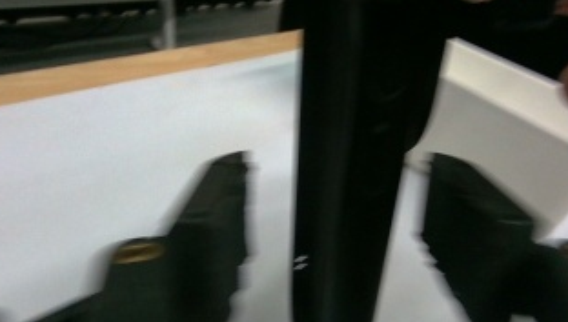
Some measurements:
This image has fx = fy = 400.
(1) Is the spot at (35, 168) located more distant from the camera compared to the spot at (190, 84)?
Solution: No
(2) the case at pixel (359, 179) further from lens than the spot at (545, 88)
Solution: No
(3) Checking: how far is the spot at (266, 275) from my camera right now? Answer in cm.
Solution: About 25.2 cm
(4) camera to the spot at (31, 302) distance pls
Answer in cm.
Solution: About 21.7 cm
